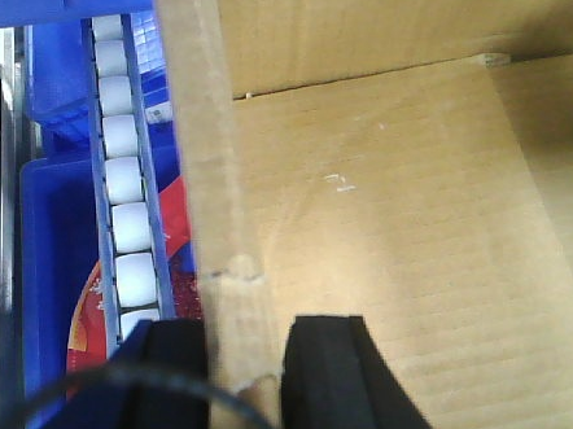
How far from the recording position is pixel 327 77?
1.084 ft

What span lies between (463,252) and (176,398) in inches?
9.41

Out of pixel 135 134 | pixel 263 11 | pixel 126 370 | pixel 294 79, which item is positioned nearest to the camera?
pixel 126 370

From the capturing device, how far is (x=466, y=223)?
1.034ft

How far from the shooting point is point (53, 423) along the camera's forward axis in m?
0.080

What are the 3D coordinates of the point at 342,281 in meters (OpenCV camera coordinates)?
(0.026, 0.031, 0.303)

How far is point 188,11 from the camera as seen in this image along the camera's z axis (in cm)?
11.4

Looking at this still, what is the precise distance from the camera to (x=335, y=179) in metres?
0.321

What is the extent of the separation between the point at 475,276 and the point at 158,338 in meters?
0.228

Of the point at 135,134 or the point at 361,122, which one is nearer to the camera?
the point at 361,122

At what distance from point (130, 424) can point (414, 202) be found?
0.250 metres

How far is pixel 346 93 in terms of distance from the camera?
1.103 ft

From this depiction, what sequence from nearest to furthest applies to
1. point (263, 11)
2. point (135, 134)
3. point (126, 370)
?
point (126, 370) < point (263, 11) < point (135, 134)

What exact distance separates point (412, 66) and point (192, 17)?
24.7cm

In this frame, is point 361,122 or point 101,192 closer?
point 361,122

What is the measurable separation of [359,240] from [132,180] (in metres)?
0.221

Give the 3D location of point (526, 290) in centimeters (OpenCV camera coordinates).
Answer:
(10.9, 3.4, 30.6)

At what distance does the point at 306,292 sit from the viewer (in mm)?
304

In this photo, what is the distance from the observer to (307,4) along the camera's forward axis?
27.2 centimetres

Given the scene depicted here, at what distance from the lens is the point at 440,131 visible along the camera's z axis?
33.4 centimetres

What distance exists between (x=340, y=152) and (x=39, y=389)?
0.860ft

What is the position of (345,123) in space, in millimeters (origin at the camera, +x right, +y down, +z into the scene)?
(30, -47, 331)

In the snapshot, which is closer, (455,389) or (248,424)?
(248,424)
